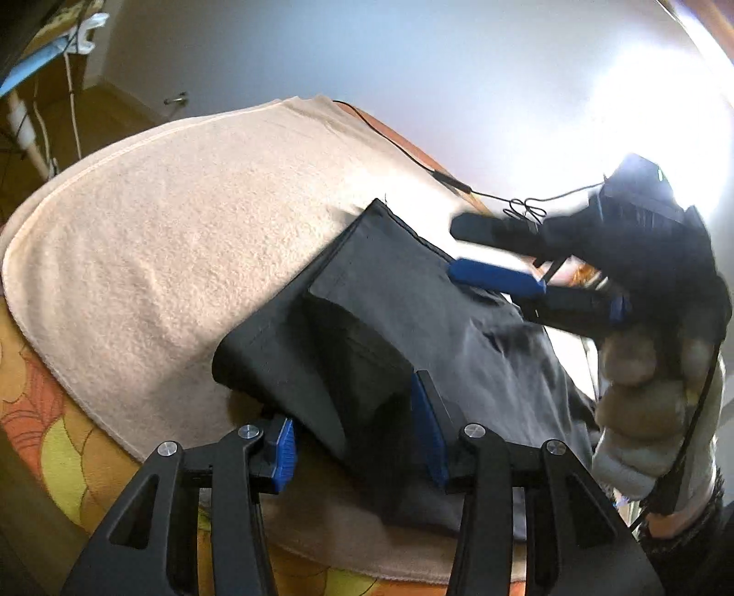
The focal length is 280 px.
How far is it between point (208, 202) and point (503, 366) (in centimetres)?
25.9

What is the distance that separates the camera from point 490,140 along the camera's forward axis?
1.455ft

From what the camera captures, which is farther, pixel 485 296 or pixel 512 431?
pixel 485 296

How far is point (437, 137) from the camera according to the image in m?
0.48

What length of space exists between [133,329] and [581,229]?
7.90 inches

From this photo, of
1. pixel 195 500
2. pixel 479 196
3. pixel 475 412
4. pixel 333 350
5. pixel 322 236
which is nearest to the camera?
pixel 195 500

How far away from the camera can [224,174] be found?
0.17 meters

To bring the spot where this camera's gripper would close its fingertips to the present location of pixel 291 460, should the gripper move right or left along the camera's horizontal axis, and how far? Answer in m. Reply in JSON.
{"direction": "left", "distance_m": 0.024}

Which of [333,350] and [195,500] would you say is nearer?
[195,500]

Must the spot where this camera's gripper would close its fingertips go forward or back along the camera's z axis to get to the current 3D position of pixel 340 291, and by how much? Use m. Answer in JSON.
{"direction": "forward", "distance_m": 0.030}

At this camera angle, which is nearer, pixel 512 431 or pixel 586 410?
pixel 512 431

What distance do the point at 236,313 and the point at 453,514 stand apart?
0.16m

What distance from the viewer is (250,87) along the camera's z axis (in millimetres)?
504

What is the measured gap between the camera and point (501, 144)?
43.9cm

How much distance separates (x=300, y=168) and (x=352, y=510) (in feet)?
0.84

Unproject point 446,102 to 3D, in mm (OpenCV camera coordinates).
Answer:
(160, -392, 424)

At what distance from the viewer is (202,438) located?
0.303 feet

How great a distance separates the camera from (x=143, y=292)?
0.348 ft

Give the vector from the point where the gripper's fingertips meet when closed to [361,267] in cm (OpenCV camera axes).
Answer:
(-0.1, -5.9, 5.1)

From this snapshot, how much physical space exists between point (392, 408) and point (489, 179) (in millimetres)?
538

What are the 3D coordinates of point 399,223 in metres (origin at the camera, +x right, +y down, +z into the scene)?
(0.031, -0.070, 0.233)

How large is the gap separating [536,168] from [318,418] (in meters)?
0.59

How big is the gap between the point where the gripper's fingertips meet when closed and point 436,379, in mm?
58

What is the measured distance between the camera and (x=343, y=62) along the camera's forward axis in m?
0.42

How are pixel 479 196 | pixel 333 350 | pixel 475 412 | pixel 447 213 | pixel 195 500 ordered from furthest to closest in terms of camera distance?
pixel 479 196 → pixel 447 213 → pixel 475 412 → pixel 333 350 → pixel 195 500

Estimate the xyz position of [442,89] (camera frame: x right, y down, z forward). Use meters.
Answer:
(0.152, -0.414, 0.409)

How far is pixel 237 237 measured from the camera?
15.4 centimetres
